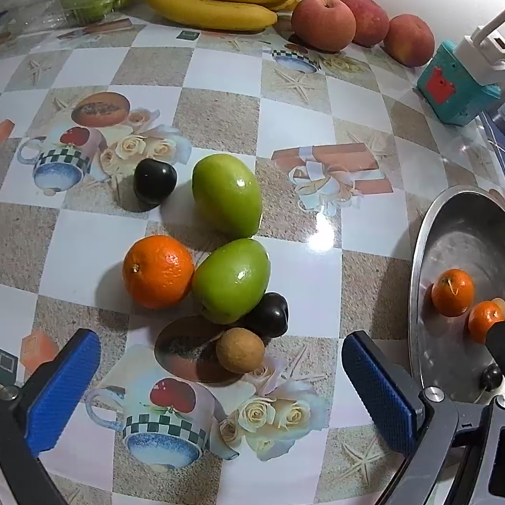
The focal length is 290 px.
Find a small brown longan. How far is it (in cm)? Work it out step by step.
Pixel: (240, 349)
Edges: (215, 350), (265, 350)
Size in pixels = 265 - 215 = 50 px
Physical size ≈ 2.7 cm
Distance from the camera = focal length · physical size / size in pixels = 290 · 2.7 / 50 = 15.7 cm
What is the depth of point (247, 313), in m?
0.151
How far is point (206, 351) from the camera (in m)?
0.166
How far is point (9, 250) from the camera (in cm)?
17.3
